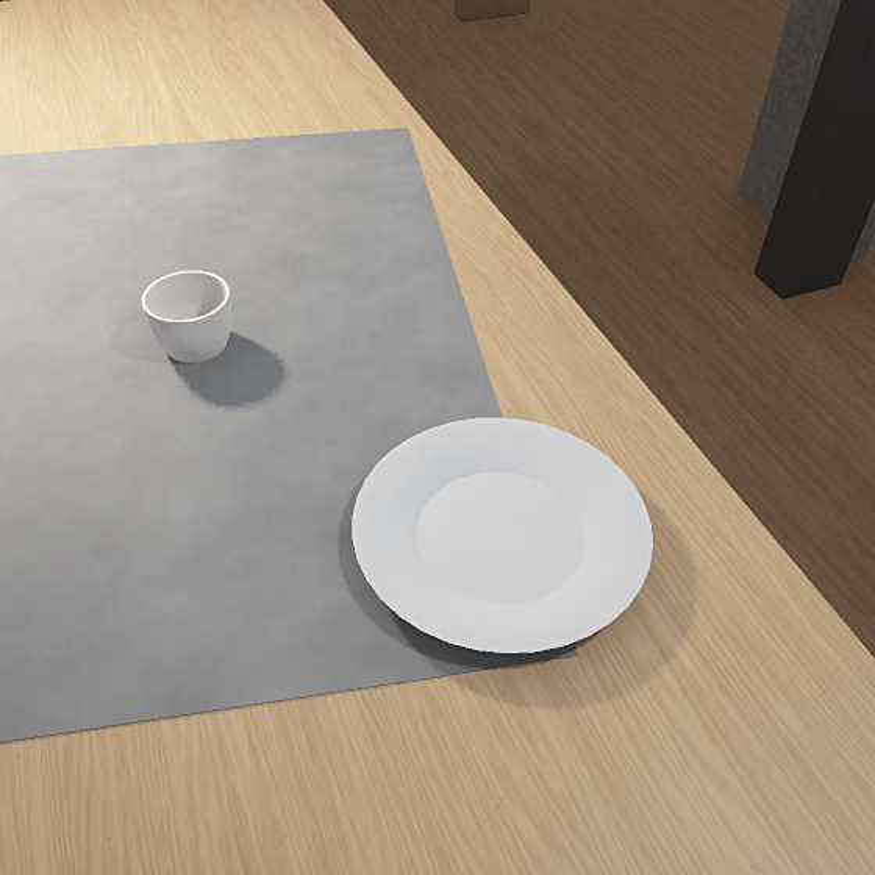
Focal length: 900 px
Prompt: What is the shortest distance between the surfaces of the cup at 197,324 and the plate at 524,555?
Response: ~18 cm

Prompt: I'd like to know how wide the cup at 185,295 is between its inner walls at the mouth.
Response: ~6 cm

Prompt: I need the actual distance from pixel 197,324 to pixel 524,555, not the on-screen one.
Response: ~30 cm

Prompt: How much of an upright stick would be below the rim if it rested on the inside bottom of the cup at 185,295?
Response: ~4 cm

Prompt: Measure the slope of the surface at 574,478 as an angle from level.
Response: ~19°

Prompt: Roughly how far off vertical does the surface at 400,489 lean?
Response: ~74°

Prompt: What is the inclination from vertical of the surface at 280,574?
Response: ~90°

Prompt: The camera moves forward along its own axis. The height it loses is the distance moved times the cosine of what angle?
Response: ~45°

